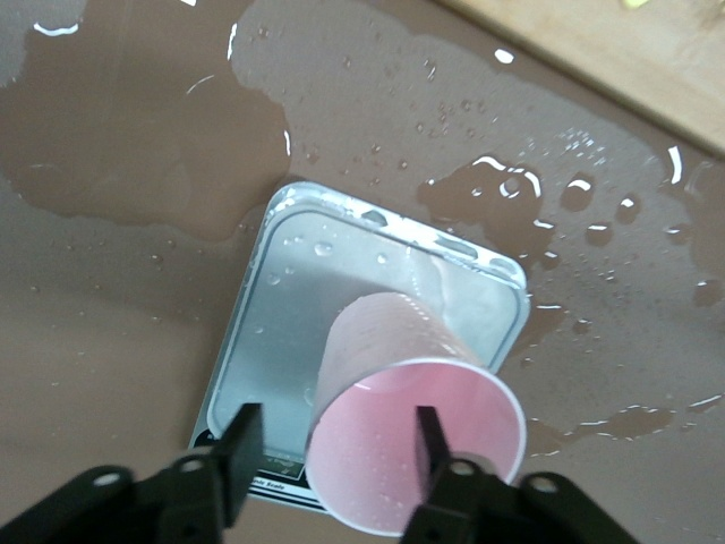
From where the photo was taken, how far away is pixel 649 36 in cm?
20.9

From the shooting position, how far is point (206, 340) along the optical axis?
26.2cm

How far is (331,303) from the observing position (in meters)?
0.218

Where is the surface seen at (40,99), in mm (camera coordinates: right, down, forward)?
(-157, -86, 210)

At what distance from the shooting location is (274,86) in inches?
8.51

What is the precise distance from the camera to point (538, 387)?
294 millimetres

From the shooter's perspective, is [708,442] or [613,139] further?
[708,442]

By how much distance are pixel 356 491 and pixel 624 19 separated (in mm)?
242

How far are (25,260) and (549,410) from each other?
0.335 meters

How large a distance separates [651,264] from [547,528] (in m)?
0.229

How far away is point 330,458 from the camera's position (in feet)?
0.527

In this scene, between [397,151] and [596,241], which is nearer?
[397,151]

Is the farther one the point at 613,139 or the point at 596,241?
the point at 596,241

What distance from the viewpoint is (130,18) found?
20.1 centimetres

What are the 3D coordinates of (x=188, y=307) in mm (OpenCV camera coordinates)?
(-103, 18, 254)

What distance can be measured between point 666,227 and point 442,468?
0.755 ft

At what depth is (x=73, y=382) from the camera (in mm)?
265

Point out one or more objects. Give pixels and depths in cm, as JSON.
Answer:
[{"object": "scale", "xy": [339, 261], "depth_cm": 21.2}, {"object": "cup", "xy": [385, 350], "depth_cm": 15.0}]
